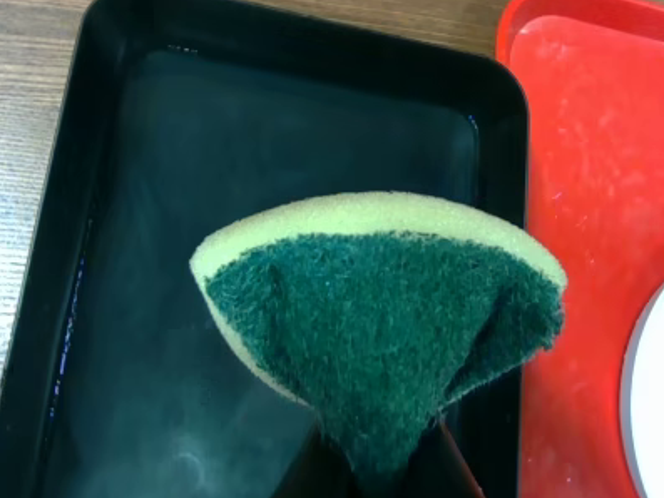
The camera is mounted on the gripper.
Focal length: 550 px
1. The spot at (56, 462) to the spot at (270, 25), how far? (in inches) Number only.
7.6
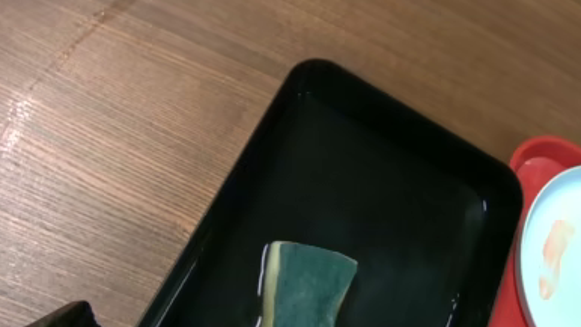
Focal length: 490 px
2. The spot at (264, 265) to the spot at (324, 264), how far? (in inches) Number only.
1.6
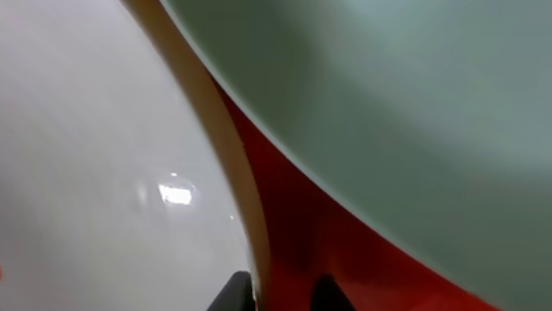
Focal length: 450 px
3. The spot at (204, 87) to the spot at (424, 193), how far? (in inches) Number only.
1.9
